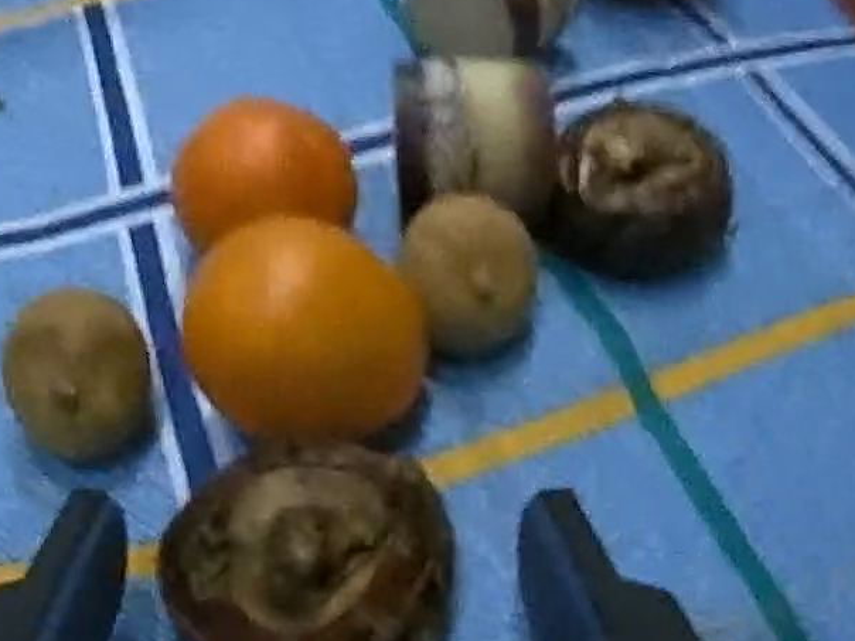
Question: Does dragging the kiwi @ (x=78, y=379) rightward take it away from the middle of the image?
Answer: no

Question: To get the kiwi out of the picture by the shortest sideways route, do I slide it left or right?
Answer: left

